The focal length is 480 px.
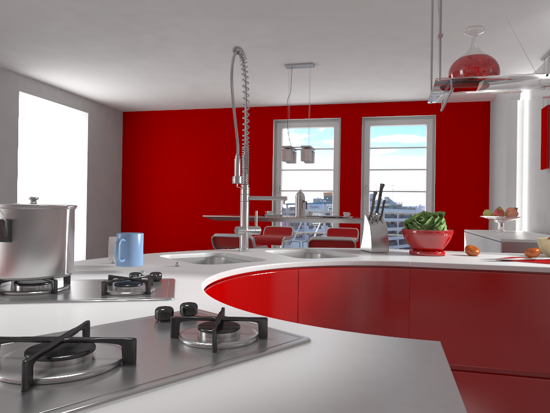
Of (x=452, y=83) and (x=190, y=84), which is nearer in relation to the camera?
(x=452, y=83)

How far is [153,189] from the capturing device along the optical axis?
7.53 m

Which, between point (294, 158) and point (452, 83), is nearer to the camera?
point (452, 83)

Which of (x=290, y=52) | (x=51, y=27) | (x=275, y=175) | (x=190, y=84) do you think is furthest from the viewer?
(x=275, y=175)

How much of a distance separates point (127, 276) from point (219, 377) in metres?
0.89

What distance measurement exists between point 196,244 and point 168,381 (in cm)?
692

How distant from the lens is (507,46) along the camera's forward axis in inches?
172

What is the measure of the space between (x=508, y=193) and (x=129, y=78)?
461 cm

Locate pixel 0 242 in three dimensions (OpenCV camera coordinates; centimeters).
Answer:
(-59, 8, 103)

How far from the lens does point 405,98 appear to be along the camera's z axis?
6.47 meters

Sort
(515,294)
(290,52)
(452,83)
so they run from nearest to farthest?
(515,294), (452,83), (290,52)

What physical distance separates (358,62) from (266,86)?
4.69 feet

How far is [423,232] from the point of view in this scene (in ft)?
6.90

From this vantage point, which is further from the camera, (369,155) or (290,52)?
(369,155)

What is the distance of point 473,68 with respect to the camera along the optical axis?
6.64ft

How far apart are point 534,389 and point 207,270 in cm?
131

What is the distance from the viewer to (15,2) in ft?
11.8

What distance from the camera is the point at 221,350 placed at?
26.0 inches

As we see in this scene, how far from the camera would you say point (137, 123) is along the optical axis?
25.0 ft

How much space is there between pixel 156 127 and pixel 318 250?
574 centimetres

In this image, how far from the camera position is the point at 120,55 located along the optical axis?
15.7ft

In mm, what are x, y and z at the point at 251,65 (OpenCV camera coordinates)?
(-250, -1500, 5087)

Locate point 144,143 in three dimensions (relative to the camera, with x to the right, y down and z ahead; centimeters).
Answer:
(-207, -100, 758)
